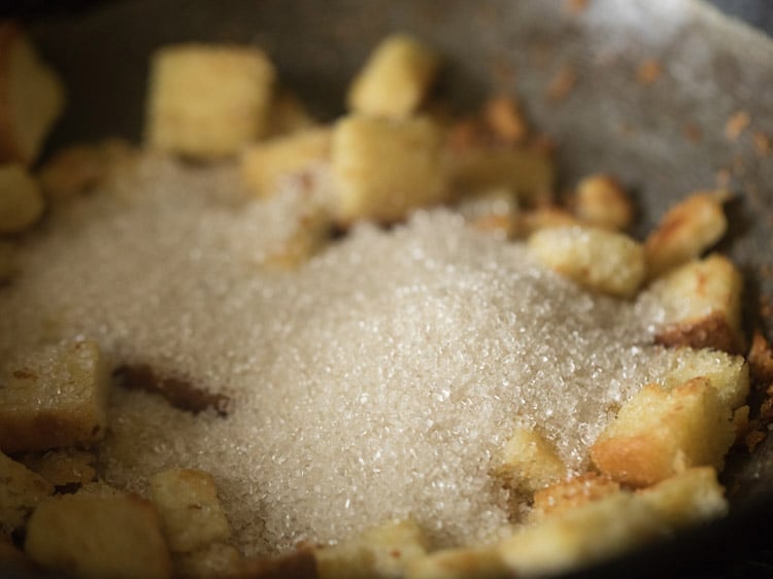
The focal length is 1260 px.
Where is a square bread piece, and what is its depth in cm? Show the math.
Pixel: (665, 434)
Endpoints: (594, 462), (729, 409)
Apparent size = √((729 - 594)² + (462 - 409)²) = 145 px
Real size ≈ 1.7 cm
Depth = focal length · real size / apparent size = 1260 · 1.7 / 145 = 14.8 cm
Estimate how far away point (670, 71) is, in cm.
20.1
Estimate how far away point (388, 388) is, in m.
0.161
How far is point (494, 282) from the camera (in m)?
0.172
